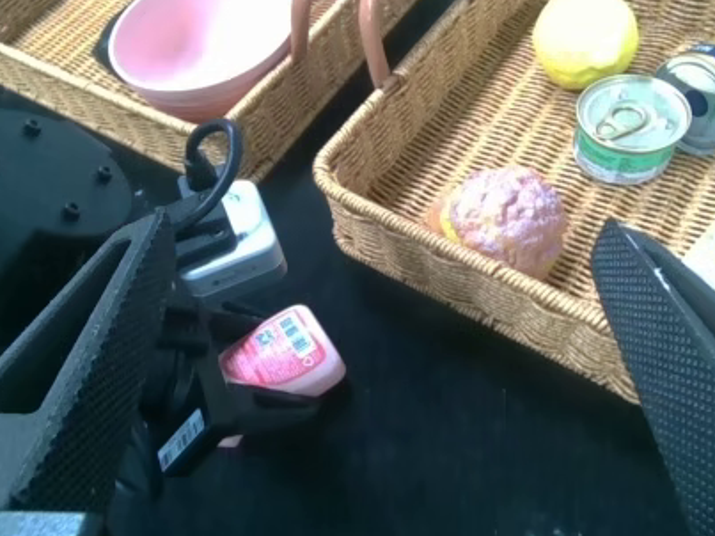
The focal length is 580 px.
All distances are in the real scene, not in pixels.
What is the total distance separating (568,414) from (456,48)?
10.60 inches

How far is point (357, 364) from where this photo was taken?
0.348 meters

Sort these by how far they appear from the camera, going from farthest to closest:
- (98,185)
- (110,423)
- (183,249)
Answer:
(183,249) > (98,185) > (110,423)

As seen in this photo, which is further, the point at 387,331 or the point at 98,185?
the point at 387,331

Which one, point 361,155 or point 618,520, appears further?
point 361,155

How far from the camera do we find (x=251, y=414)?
0.939 ft

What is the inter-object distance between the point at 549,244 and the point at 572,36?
0.163 m

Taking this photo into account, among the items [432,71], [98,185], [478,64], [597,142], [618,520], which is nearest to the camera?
[98,185]

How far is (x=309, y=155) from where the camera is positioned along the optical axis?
45.1 centimetres

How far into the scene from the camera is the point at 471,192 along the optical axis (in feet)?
1.075

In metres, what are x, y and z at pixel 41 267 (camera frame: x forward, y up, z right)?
(0.183, 0.000, -0.103)

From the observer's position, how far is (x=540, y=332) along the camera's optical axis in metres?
0.316

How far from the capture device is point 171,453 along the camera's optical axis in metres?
0.260

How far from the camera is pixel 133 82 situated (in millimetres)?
402

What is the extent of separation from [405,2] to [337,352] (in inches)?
12.89

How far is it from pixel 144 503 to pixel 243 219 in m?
0.191

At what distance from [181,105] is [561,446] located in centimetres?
32.9

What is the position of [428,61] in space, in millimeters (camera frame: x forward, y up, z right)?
(402, 144, 49)

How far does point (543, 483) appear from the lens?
29.6 centimetres

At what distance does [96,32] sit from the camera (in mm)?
590

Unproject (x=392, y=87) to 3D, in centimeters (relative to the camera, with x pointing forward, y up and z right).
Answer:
(38.0, 11.9, 2.3)

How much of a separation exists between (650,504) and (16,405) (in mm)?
294
